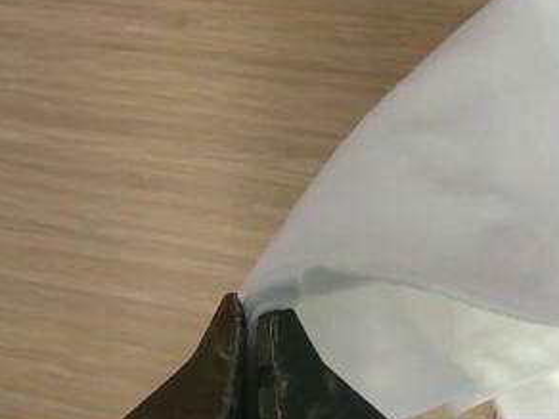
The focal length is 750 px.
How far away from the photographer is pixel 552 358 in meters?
0.28

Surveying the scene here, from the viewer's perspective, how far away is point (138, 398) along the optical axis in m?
0.34

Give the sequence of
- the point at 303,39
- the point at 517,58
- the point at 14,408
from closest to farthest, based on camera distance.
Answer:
the point at 517,58, the point at 303,39, the point at 14,408

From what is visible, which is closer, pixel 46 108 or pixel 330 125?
pixel 330 125

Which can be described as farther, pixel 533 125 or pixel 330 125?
pixel 330 125

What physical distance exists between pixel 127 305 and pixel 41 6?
0.440 feet

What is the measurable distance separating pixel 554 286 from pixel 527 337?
2.2cm

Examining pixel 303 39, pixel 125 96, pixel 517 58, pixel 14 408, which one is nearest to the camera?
pixel 517 58

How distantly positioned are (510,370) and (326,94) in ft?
0.42

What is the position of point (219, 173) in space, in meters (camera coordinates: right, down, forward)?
(-0.025, -0.015, 0.315)

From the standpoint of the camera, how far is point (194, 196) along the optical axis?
31.9cm

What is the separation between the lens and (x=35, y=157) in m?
0.33

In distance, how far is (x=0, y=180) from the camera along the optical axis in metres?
0.34

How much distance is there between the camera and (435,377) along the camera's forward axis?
287 mm

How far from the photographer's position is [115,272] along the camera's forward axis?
33.3 cm

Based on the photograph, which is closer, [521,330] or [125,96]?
[521,330]

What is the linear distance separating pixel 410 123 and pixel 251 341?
7.08 inches

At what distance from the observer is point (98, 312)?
338 mm

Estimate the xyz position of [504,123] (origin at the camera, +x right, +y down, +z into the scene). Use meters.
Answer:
(0.083, -0.032, 0.279)

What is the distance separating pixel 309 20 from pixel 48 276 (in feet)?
0.53

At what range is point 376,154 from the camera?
28.9cm

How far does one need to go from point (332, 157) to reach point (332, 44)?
44 millimetres

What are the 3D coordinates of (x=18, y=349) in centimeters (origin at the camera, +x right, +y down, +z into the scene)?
(-12.3, 6.6, 35.1)
